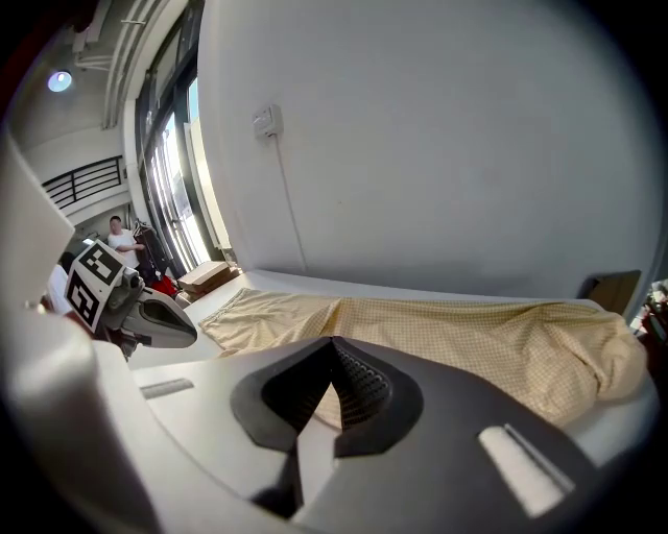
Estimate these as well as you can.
i need the depth for pixel (428, 233)
[inches] Leave out the unit.
Answer:
13.8
Work out whether pixel (467, 203) or pixel (225, 212) is the more distant one.
Answer:
pixel (225, 212)
Kindly provide the distance between pixel (350, 193) and pixel (428, 233). [inches] Leave out the unit.
Answer:
8.7
Tell me the distance from the viewpoint to pixel (350, 193). [inches] Leave out the unit.
Answer:
15.3
